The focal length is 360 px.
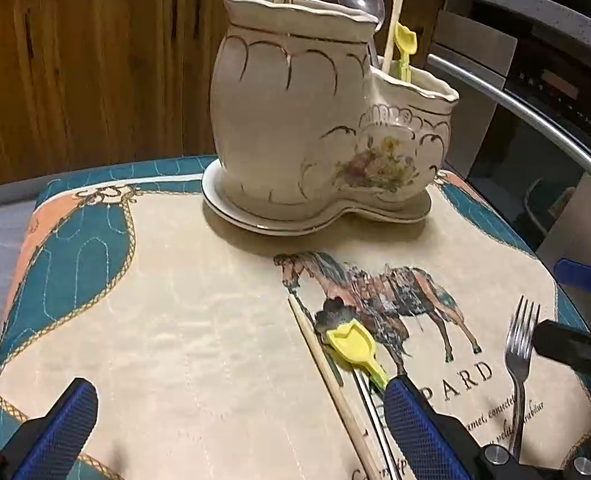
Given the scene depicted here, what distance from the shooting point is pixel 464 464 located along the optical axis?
0.211 feet

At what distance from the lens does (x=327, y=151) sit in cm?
19.3

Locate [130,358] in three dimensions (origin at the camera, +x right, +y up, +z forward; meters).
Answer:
(-0.080, -0.058, 0.154)

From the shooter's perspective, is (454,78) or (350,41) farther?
(454,78)

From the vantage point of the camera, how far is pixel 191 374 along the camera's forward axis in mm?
157

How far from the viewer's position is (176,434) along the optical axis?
5.23 inches

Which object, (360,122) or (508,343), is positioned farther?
(508,343)

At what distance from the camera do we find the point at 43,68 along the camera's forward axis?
0.72 metres

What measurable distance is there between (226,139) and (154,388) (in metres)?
0.14

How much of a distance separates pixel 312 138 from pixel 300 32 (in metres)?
0.06

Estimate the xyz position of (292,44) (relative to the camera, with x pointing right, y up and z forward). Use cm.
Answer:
(0.2, 9.5, 15.5)

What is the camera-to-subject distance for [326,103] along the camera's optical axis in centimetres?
17.2

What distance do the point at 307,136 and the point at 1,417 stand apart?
20.7 centimetres

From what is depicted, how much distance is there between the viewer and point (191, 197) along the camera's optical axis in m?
0.26

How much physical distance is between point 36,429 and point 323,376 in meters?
0.14

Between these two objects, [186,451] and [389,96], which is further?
[389,96]

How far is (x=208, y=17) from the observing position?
838 mm

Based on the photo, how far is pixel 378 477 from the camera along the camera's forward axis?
0.14 meters

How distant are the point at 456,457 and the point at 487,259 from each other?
9.98 inches

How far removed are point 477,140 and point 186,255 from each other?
0.57 metres

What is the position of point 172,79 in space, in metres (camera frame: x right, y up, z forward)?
(-0.335, 0.479, 0.924)

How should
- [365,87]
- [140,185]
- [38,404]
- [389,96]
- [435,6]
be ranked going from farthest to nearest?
[435,6] → [140,185] → [389,96] → [365,87] → [38,404]

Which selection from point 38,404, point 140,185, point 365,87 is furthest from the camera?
point 140,185
